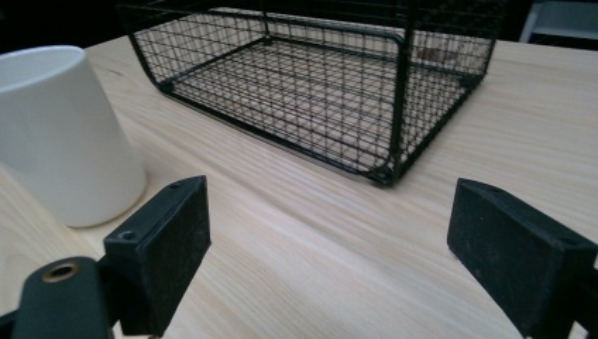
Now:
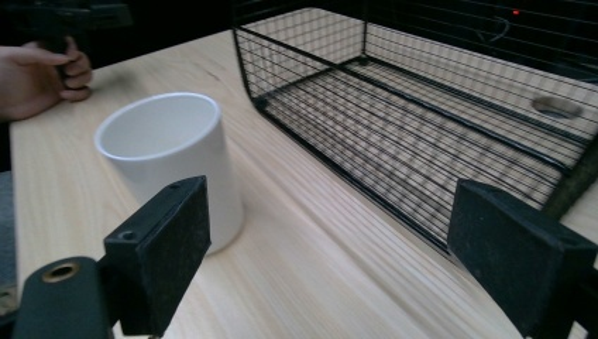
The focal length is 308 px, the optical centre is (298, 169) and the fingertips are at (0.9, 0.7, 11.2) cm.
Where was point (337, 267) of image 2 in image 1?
[246, 206]
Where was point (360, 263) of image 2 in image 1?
[268, 198]
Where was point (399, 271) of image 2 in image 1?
[307, 197]
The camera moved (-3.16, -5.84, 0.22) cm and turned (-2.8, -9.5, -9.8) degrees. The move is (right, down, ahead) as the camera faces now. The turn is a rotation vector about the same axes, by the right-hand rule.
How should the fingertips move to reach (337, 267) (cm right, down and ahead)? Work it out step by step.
Same point in image 1: (246, 206)
Lens distortion: small
Without the rotation = (246, 206) rotated by (2.8, 9.5, 9.8) degrees = (293, 186)
Shift in y = 186 - 267 = -81 px
Pixels from centre = 186 - 169 = 17 px
Depth = (focal length * move down - pixels from centre * move ahead) / shift = (308 * (-5.84) - 17 * 0.22) / (-81) = (-1798.72 - 3.74) / (-81) = -1802.46 / (-81) = 22.3 cm
Right of the camera = (x - centre x) * depth / focal length = (337 - 298) * 22.3 / 308 = 2.8 cm
Down from the camera = (y - centre y) * depth / focal length = (267 - 169) * 22.3 / 308 = 7.1 cm
From the fingertips = (right, down, depth) - fingertips = (2.8, 7.1, 22.3) - (0.9, 0.7, 11.2) = (1.9, 6.4, 11.1) cm
Would closing now pinch that exact spot? no
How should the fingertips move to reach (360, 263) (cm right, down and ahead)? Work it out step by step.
Same point in image 1: (268, 198)
Lens distortion: small
Without the rotation = (268, 198) rotated by (2.8, 9.5, 9.8) degrees = (316, 182)
Shift in y = 182 - 263 = -81 px
Pixels from centre = 182 - 169 = 13 px
Depth = (focal length * move down - pixels from centre * move ahead) / shift = (308 * (-5.84) - 13 * 0.22) / (-81) = (-1798.72 - 2.86) / (-81) = -1801.58 / (-81) = 22.2 cm
Right of the camera = (x - centre x) * depth / focal length = (360 - 298) * 22.2 / 308 = 4.5 cm
Down from the camera = (y - centre y) * depth / focal length = (263 - 169) * 22.2 / 308 = 6.8 cm
From the fingertips = (right, down, depth) - fingertips = (4.5, 6.8, 22.2) - (0.9, 0.7, 11.2) = (3.6, 6.1, 11.0) cm
Would closing now pinch that exact spot? no
